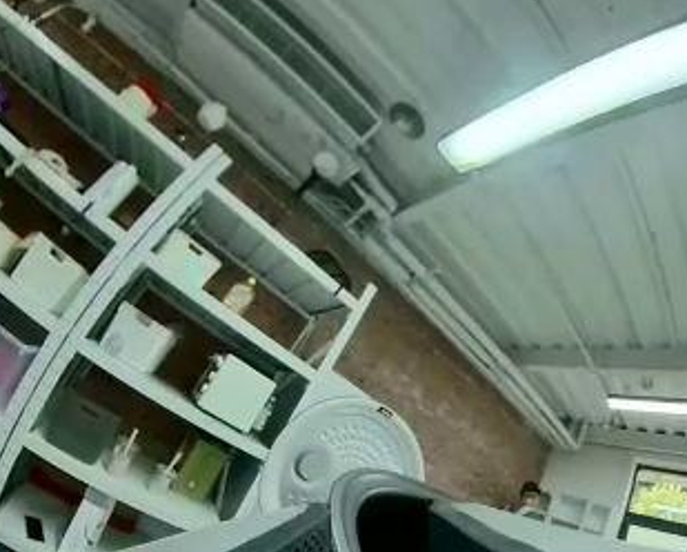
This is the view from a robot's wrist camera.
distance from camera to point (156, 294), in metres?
1.76m
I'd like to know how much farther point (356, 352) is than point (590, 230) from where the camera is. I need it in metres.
0.67m
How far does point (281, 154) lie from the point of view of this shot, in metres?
2.18m
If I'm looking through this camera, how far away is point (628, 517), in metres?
2.46m
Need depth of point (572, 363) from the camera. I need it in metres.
2.47m
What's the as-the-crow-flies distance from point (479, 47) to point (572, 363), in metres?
2.52m
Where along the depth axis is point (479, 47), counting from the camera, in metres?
1.36m
